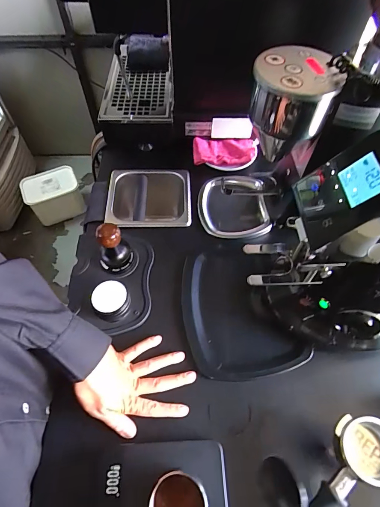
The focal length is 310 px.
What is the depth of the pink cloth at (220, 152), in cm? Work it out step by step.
Endpoints: (193, 151), (256, 152)
Physical span ~ 14.2 cm
Span in the image = sqrt((256 - 193)**2 + (152 - 151)**2) = 63 px
Distance = focal length * physical span / span in the image = 310 * 14.2 / 63 = 69.9 cm
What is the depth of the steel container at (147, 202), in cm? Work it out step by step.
Endpoints: (106, 199), (190, 198)
Physical span ~ 19.2 cm
Span in the image = sqrt((190 - 106)**2 + (199 - 198)**2) = 84 px
Distance = focal length * physical span / span in the image = 310 * 19.2 / 84 = 70.9 cm
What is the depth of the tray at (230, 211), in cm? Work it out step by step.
Endpoints: (197, 208), (267, 208)
Physical span ~ 15.6 cm
Span in the image = 267 - 197 = 70 px
Distance = focal length * physical span / span in the image = 310 * 15.6 / 70 = 69.1 cm
